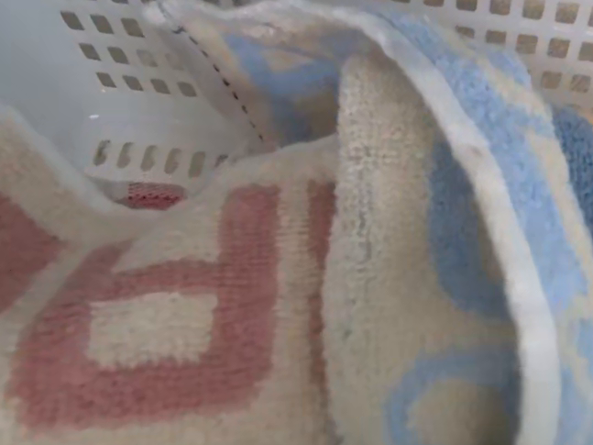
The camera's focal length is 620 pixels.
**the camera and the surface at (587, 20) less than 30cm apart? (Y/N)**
Y.

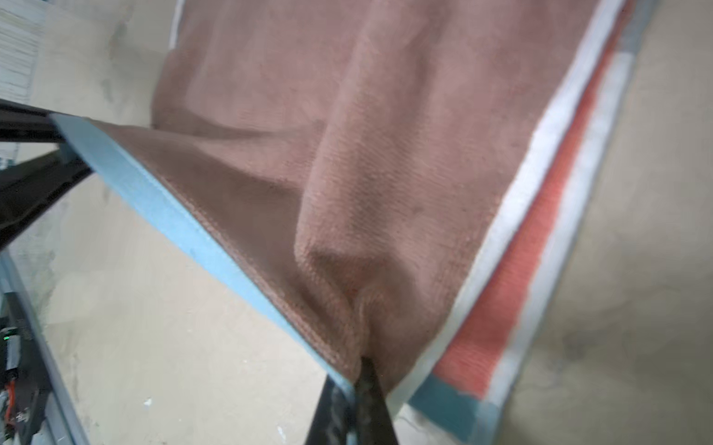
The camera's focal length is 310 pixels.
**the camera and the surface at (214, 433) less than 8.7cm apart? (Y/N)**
N.

